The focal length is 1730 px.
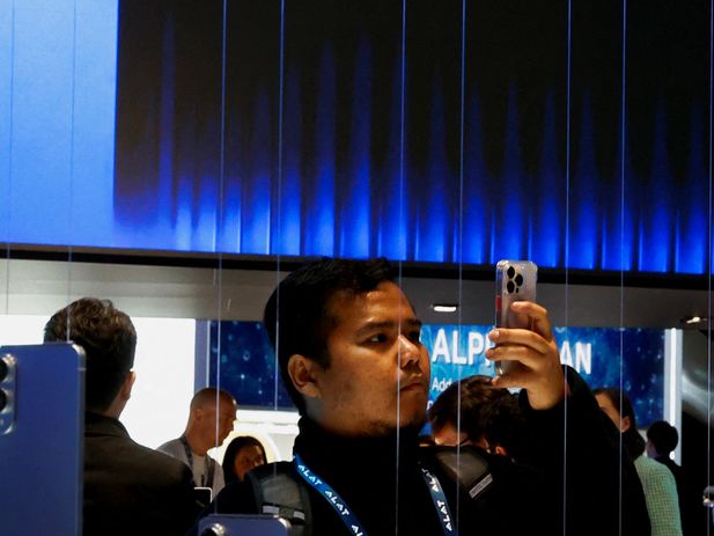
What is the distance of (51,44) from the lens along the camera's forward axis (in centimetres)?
377

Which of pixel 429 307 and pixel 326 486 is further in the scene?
pixel 429 307

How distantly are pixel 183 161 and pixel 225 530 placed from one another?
163 cm

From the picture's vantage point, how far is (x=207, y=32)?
153 inches

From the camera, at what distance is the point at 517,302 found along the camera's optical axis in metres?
2.63

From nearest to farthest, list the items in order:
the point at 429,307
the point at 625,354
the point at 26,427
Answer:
the point at 26,427, the point at 429,307, the point at 625,354

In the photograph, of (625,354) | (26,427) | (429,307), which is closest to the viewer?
(26,427)

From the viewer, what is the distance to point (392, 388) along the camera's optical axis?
243 centimetres

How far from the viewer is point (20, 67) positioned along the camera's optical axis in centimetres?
373

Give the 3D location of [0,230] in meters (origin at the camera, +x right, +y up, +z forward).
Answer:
(-0.74, 0.08, 3.65)

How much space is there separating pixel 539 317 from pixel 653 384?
2.66 meters

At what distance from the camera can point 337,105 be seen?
156 inches

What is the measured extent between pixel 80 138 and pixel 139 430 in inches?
32.9

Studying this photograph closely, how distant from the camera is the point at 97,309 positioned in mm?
2929

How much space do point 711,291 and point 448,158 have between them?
92cm

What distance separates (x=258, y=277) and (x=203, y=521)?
156 cm

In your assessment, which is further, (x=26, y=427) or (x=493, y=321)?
(x=493, y=321)

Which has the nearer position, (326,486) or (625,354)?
(326,486)

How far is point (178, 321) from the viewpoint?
345cm

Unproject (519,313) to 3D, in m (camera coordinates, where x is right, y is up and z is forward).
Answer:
(0.24, -0.07, 2.60)

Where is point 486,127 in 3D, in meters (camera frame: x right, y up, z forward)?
(0.31, 0.33, 4.08)

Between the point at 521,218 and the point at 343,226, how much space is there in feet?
1.40

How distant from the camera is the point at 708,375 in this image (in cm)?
528
